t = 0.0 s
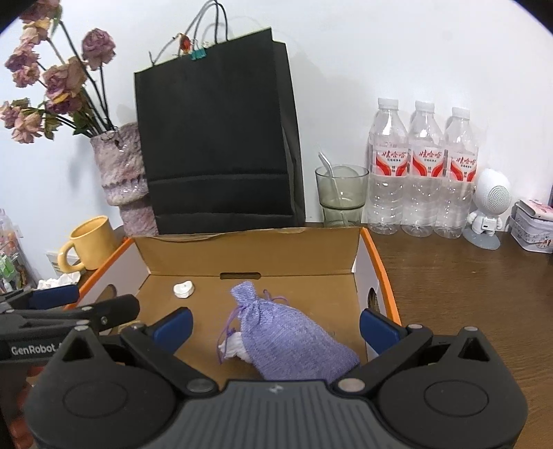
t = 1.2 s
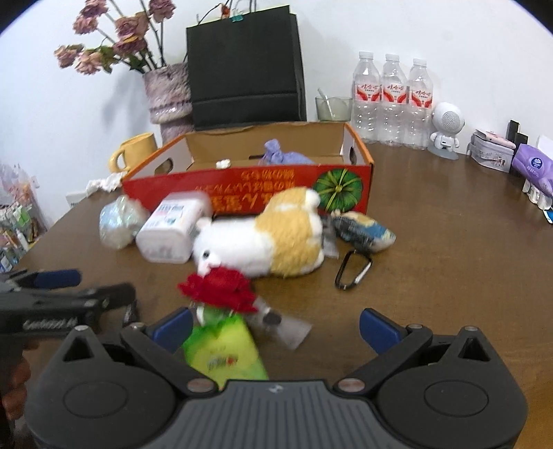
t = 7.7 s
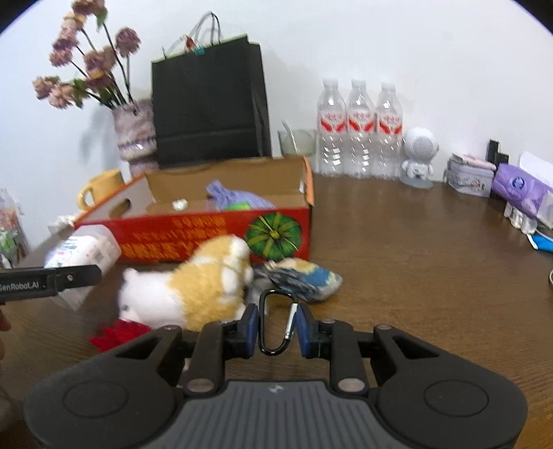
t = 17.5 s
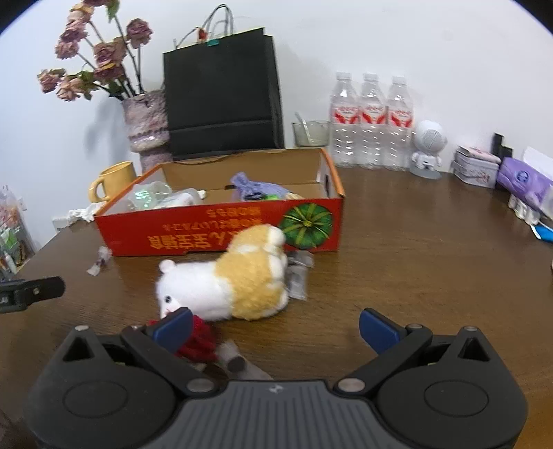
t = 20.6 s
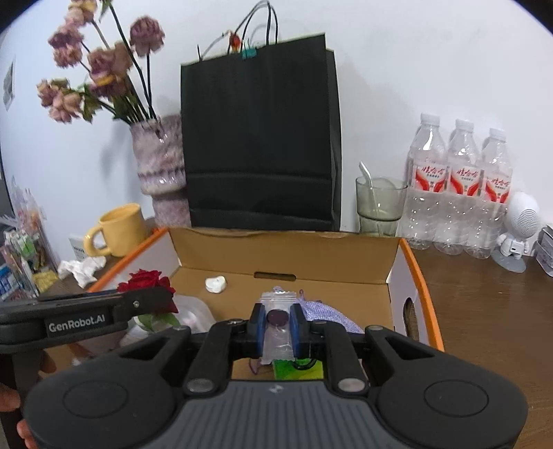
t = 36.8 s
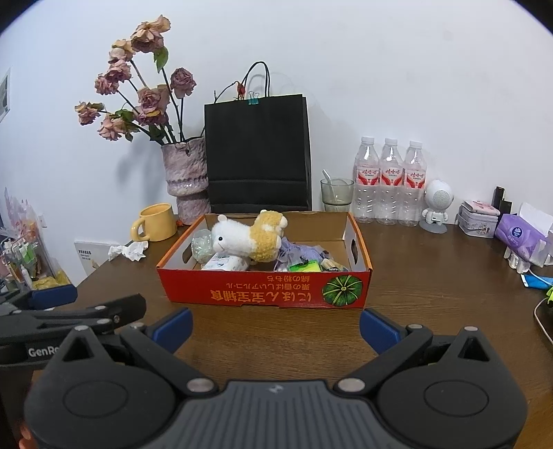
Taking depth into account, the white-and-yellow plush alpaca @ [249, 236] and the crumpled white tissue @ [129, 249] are 13.9 inches apart.
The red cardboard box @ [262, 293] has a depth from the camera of 14.8 inches.
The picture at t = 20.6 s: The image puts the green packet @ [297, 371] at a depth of 6.8 inches.
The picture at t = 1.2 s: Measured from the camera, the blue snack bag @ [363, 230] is 9.6 inches away.
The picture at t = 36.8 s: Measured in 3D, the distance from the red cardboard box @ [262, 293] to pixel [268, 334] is 2.5 inches.
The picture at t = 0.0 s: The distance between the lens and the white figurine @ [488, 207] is 12.6 inches.
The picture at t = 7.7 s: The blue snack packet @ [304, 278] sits 9.1 inches from the camera.
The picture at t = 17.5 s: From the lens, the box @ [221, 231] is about 11.4 inches away.
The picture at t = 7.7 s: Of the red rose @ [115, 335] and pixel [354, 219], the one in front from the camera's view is the red rose @ [115, 335].
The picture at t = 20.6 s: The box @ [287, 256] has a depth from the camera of 13.1 inches.
